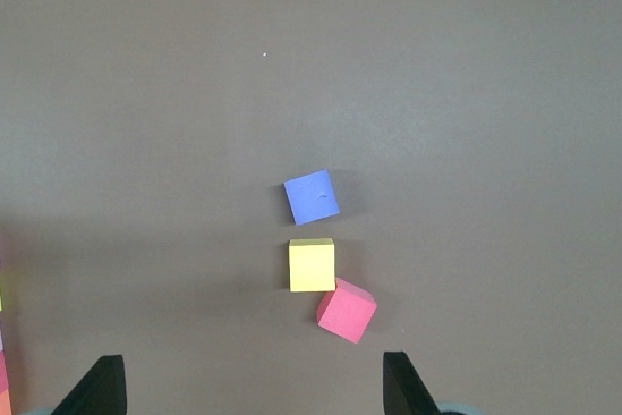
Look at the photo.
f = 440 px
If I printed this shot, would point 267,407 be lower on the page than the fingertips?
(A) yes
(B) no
(A) yes
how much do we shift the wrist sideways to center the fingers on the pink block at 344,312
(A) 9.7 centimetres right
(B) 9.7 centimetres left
(A) 9.7 centimetres right
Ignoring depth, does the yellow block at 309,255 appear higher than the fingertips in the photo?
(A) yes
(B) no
(A) yes
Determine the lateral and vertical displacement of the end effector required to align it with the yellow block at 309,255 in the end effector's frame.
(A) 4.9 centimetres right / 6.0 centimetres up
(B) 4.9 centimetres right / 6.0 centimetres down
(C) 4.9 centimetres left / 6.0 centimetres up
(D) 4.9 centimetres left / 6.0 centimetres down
(B) 4.9 centimetres right / 6.0 centimetres down
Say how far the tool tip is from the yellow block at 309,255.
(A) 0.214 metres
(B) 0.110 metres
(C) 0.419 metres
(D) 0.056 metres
(C) 0.419 metres
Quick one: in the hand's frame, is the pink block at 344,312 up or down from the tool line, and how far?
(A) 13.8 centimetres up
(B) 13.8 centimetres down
(B) 13.8 centimetres down
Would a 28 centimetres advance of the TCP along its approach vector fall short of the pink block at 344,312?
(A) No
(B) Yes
(B) Yes
